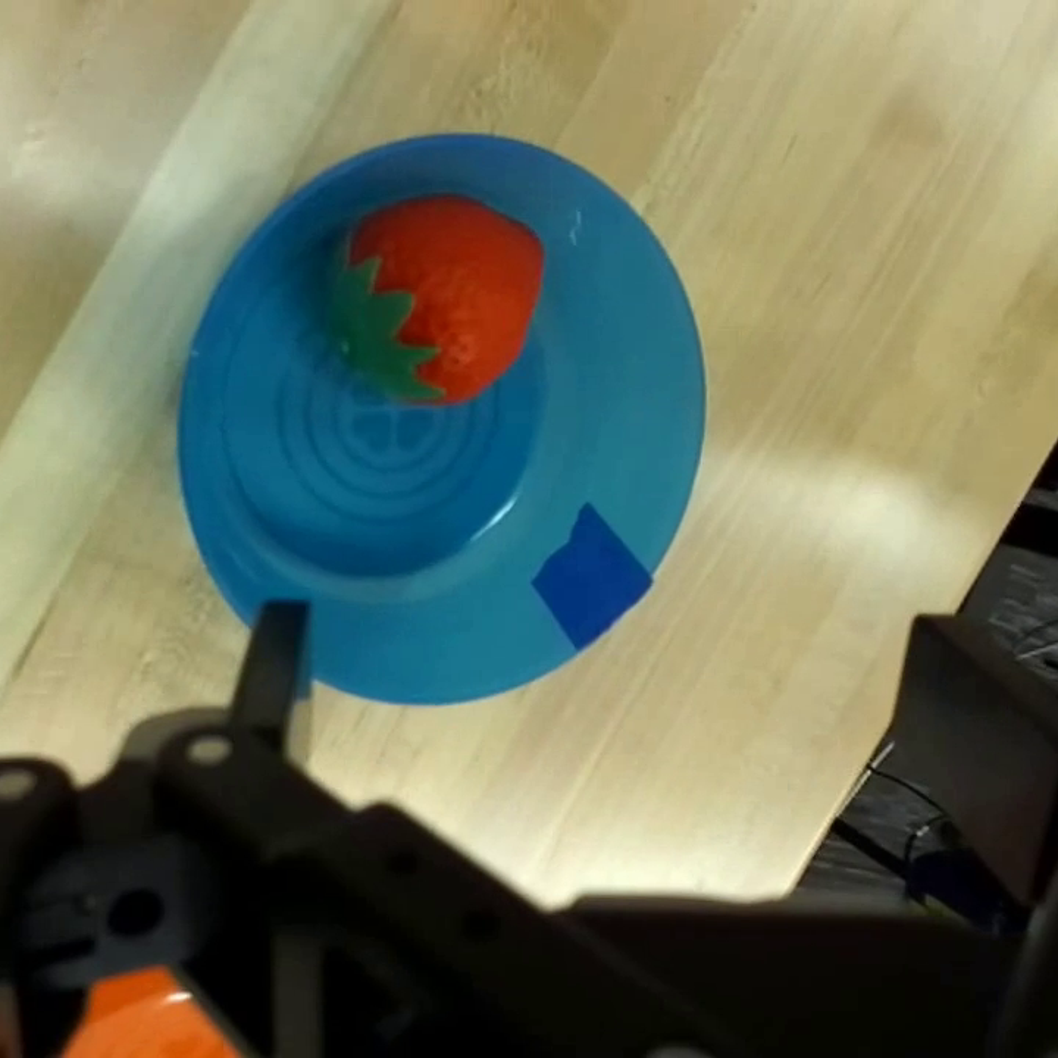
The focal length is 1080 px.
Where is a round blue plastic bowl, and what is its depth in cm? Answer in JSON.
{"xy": [625, 397], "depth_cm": 26.5}
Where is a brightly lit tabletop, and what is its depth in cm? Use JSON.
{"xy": [882, 506], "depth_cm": 34.0}
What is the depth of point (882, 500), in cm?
34.0
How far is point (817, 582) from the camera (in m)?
0.338
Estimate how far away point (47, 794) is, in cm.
10.4
